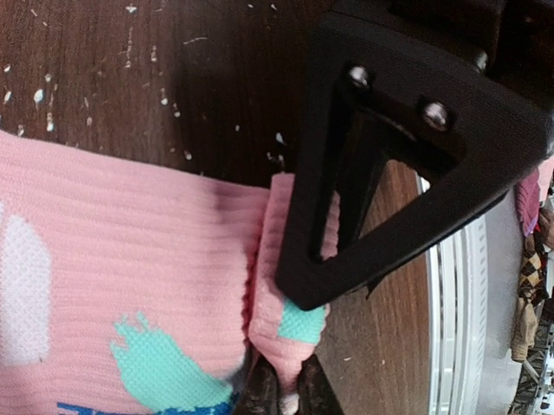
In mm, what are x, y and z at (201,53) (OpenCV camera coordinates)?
(-30, -59, 92)

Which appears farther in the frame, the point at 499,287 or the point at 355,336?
the point at 499,287

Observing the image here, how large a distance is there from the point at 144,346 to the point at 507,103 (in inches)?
4.08

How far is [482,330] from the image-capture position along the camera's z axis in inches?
9.78

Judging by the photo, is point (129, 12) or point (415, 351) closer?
point (129, 12)

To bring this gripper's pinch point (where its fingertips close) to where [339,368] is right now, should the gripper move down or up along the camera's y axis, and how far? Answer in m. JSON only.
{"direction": "down", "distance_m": 0.020}

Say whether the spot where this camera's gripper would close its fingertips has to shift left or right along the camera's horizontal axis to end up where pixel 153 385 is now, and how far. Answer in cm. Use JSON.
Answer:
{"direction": "left", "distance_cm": 3.9}

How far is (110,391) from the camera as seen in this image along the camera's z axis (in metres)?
0.061

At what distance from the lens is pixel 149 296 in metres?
0.073

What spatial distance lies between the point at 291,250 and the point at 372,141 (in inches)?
2.22

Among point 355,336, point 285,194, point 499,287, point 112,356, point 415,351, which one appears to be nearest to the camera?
point 112,356

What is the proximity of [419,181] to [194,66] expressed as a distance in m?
0.148

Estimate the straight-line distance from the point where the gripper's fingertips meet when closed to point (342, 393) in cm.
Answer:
5.6

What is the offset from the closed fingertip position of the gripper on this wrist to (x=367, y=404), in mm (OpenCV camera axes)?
(46, 54, 44)

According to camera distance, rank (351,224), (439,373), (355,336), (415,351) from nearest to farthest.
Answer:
(351,224) < (355,336) < (415,351) < (439,373)

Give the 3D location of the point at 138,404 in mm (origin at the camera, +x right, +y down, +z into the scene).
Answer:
(-42, 55, 65)

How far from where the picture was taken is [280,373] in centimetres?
7.7

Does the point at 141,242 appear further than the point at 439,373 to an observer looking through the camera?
No

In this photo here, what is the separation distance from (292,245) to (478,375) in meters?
0.335

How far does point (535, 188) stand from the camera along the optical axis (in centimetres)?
35.7

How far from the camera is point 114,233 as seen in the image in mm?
70

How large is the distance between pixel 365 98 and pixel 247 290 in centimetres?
6.6

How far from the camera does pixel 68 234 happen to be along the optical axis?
62mm

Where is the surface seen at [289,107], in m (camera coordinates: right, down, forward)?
(0.002, -0.045, 0.114)

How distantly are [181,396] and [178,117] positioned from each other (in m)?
0.088

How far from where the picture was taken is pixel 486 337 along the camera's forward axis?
260 mm

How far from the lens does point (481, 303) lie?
241 mm
